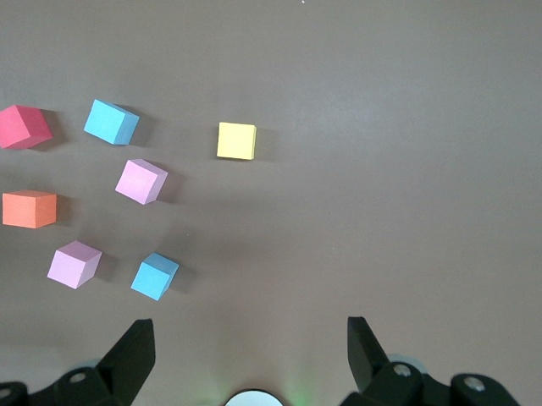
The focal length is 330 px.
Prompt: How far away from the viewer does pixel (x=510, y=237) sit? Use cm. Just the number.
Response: 65.3

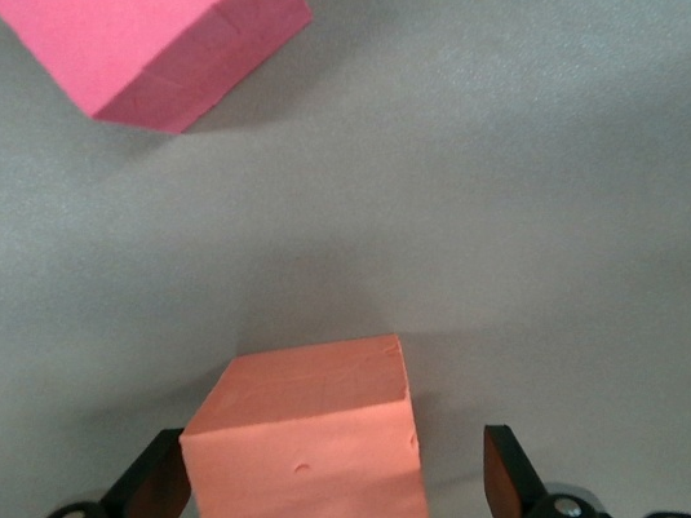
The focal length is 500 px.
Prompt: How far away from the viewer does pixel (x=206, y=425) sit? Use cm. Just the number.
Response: 13.6

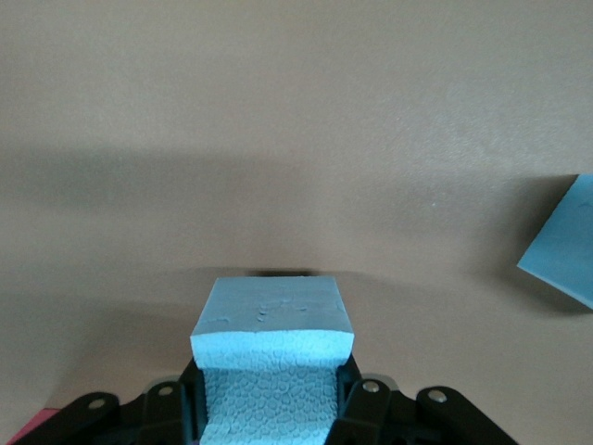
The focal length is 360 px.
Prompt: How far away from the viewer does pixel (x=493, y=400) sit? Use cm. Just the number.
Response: 21.7

